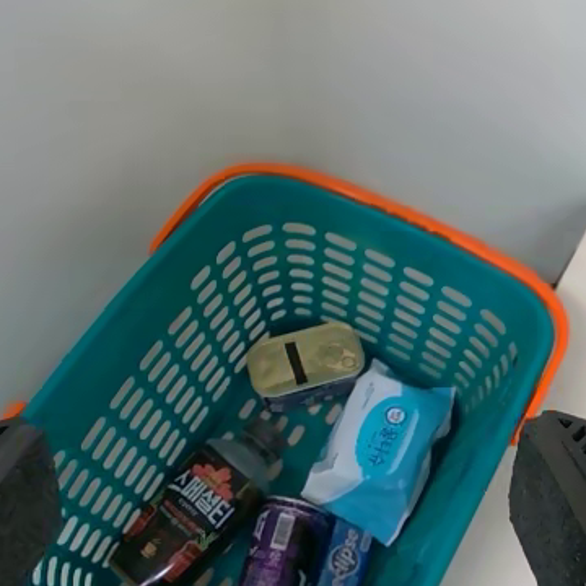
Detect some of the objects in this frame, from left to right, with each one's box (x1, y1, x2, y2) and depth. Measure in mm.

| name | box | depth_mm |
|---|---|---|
| gold tin can | [247, 321, 365, 412] | 559 |
| blue tissue pack | [303, 360, 454, 545] | 514 |

